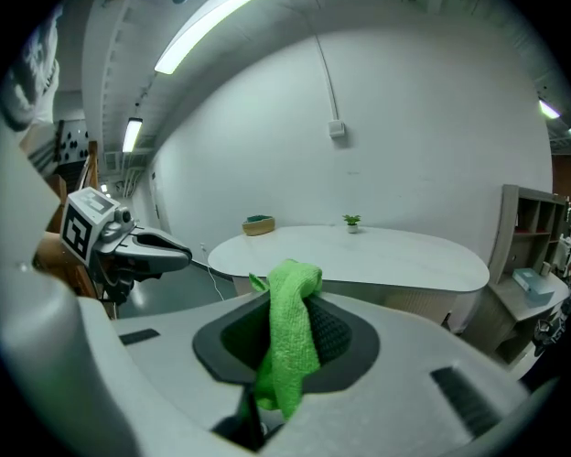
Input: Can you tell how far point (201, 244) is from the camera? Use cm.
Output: 177 cm.
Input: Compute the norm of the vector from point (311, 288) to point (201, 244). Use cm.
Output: 206 cm.
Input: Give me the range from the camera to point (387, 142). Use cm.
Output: 57 cm.
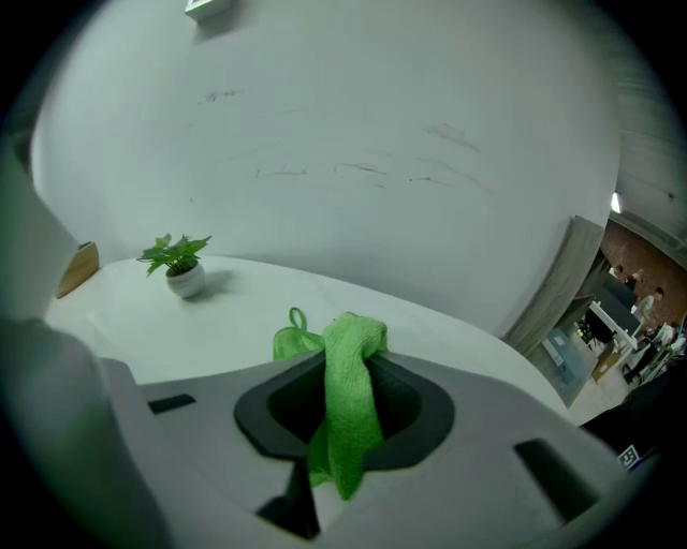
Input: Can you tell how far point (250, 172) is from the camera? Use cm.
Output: 23 cm.
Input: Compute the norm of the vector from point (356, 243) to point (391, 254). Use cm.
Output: 8 cm.
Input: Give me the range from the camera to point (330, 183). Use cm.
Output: 25 cm.
